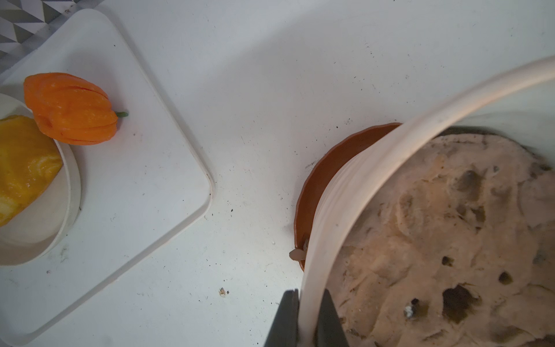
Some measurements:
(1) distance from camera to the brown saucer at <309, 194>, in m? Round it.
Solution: 0.20 m.
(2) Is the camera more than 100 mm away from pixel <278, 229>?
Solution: yep
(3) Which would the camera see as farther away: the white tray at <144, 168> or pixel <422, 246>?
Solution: The white tray at <144, 168> is further.
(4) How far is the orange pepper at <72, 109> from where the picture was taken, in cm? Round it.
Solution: It's about 18 cm away.
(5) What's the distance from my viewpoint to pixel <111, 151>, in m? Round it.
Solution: Roughly 0.24 m from the viewpoint.
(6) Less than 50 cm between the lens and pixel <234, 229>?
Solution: yep
